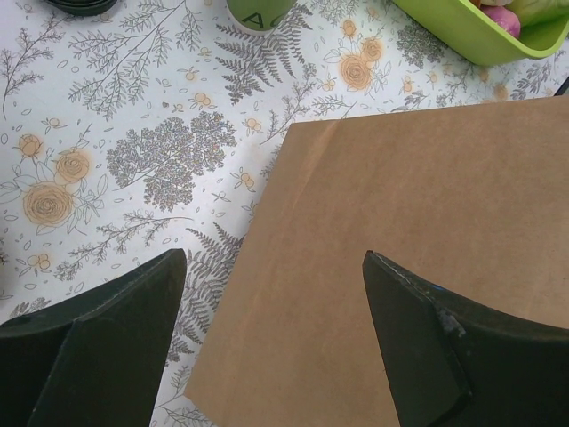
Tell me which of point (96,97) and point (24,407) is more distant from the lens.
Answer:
point (96,97)
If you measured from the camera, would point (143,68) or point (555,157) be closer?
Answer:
point (555,157)
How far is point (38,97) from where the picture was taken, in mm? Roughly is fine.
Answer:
318
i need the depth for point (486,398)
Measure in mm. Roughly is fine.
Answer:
65
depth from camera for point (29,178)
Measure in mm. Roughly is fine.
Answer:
311
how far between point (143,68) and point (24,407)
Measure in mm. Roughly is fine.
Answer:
355
